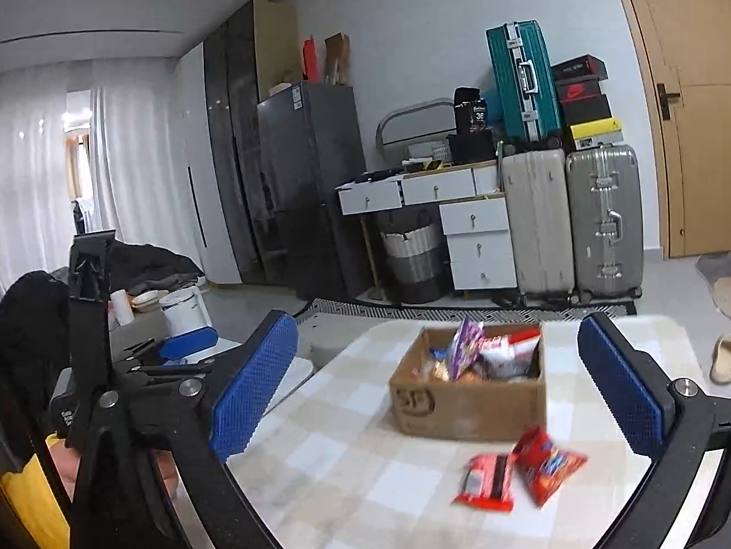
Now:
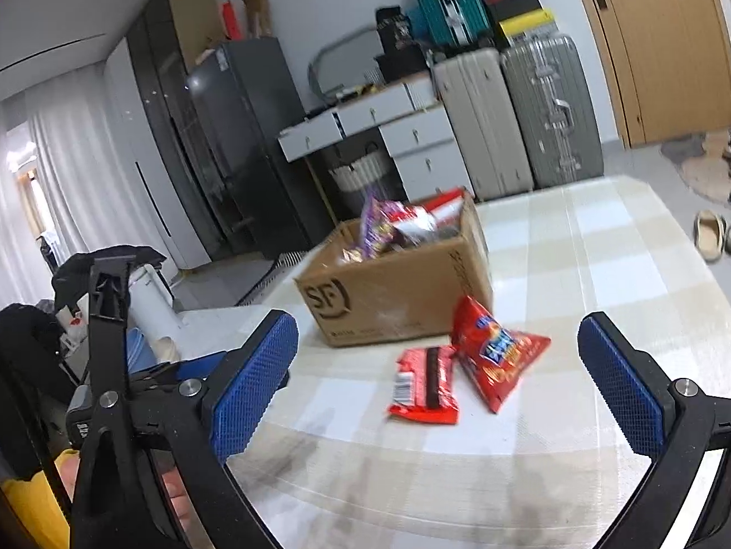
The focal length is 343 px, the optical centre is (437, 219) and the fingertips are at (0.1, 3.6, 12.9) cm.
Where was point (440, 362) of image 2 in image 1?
[506, 467]
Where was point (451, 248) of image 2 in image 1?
[532, 387]
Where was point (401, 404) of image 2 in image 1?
[469, 494]
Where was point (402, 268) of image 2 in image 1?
[488, 394]
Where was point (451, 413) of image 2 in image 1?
[508, 505]
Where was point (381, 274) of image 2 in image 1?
[468, 394]
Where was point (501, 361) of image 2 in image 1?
[553, 474]
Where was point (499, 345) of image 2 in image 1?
[554, 463]
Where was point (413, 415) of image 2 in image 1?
[477, 503]
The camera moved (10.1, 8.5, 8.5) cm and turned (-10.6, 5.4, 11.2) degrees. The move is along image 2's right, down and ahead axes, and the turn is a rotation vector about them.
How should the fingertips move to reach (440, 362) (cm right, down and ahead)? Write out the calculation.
In image 1: (506, 467)
Lens distortion: too large to triangulate
Depth by eye ~ 31.8 cm
Right of the camera ~ 0.2 cm
Down from the camera ~ 14.1 cm
From the fingertips = (right, down, depth) - fingertips = (0.2, 14.1, 31.8) - (0.1, 3.6, 12.9) = (0.1, 10.5, 18.9) cm
Between the fingers? no
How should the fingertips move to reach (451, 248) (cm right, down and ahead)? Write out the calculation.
In image 1: (532, 387)
Lens distortion: too large to triangulate
Depth by eye ~ 34.8 cm
Right of the camera = (x - centre x) * depth / focal length = (451 - 437) * 34.8 / 343 = 1.4 cm
Down from the camera = (y - centre y) * depth / focal length = (248 - 219) * 34.8 / 343 = 2.9 cm
From the fingertips = (right, down, depth) - fingertips = (1.4, 2.9, 34.8) - (0.1, 3.6, 12.9) = (1.3, -0.7, 21.9) cm
Between the fingers? no
